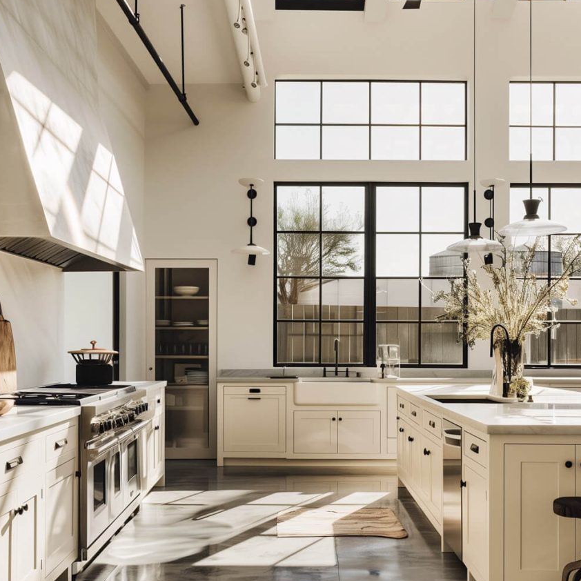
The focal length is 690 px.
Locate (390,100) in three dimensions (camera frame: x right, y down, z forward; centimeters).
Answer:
(105, -200, 728)

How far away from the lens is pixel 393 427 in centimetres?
653

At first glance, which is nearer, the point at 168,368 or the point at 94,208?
the point at 94,208

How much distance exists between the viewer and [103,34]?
580 cm

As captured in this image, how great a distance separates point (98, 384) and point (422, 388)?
2439 millimetres

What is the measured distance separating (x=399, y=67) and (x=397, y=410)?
3549 millimetres

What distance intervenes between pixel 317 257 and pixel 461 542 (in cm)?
401

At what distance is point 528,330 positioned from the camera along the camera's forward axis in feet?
14.8

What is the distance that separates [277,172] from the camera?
283 inches

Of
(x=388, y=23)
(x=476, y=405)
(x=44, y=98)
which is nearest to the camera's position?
(x=44, y=98)

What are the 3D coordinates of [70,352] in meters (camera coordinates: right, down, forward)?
(-1.45, 0.41, 4.57)

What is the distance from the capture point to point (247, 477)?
6.21 m

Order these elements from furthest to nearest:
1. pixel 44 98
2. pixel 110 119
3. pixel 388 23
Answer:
1. pixel 388 23
2. pixel 110 119
3. pixel 44 98

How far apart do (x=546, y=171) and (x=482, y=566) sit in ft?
16.3

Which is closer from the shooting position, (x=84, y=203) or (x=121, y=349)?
(x=84, y=203)

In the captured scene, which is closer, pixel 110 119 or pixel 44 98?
pixel 44 98

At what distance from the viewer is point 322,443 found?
6.54 metres

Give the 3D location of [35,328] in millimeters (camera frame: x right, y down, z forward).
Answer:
(-1686, 253, 4604)

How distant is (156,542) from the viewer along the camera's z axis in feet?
14.1

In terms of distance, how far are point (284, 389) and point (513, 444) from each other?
3.63m

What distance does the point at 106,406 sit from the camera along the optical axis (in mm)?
4047

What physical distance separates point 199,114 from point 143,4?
167 centimetres

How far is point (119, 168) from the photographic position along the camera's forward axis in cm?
624
